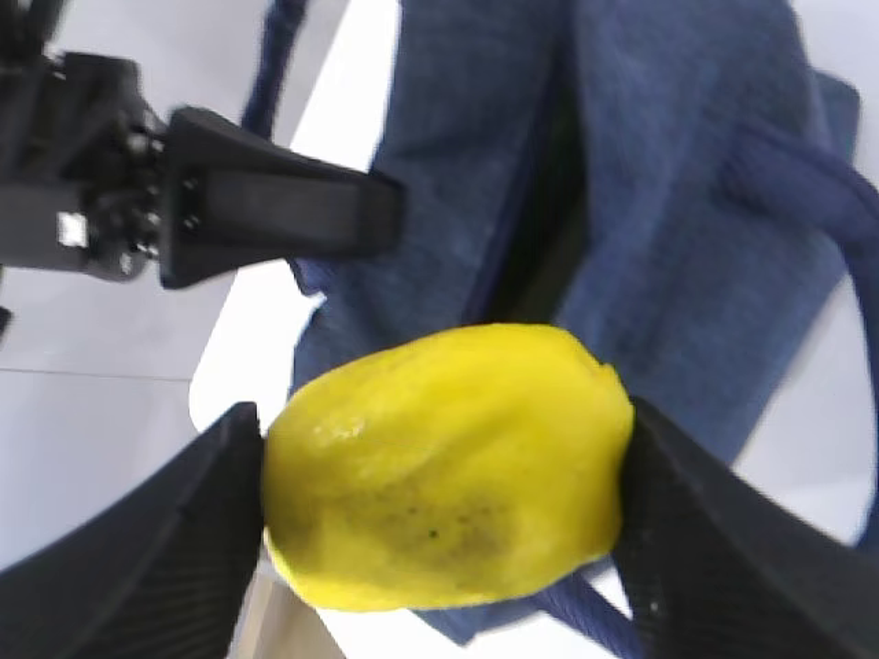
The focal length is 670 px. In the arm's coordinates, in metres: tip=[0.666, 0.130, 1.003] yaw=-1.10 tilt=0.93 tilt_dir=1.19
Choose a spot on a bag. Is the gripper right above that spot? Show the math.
Bag: pixel (647, 205)
Spot straight below the gripper: (436, 446)
Gap right in the picture ≈ 0.017 m
Gap up in the picture ≈ 0.061 m
Picture right, in the arm's axes = (cos(yaw), sin(yaw)) = (cos(-1.10), sin(-1.10)) = (0.454, -0.891)
Picture up, in the arm's axes = (-sin(yaw), cos(yaw)) = (0.891, 0.454)
Move = gap right × picture right + gap up × picture up = 0.017 × (0.454, -0.891) + 0.061 × (0.891, 0.454) = (0.062, 0.013) m
Target = tip + move = (0.666, 0.130) + (0.062, 0.013) = (0.728, 0.143) m
Distance to move = √(0.062² + 0.013²) = 0.063 m
Lined up (within 0.02 m)? 0.063 ≥ 0.02, so no
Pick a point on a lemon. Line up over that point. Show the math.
Lemon: pixel (448, 467)
Spot straight below the gripper: (436, 446)
Gap right in the picture ≈ 0.015 m
Gap up in the picture ≈ -0.003 m
Picture right, in the arm's axes = (cos(yaw), sin(yaw)) = (cos(-1.10), sin(-1.10)) = (0.454, -0.891)
Picture up, in the arm's axes = (-sin(yaw), cos(yaw)) = (0.891, 0.454)
Move = gap right × picture right + gap up × picture up = 0.015 × (0.454, -0.891) + (-0.003) × (0.891, 0.454) = (0.004, -0.015) m
Target = tip + move = (0.666, 0.130) + (0.004, -0.015) = (0.670, 0.115) m
Distance to move = √(0.004² + (-0.015)²) = 0.016 m
Lined up before moving (within 0.02 m)? 0.016 < 0.02, so yes
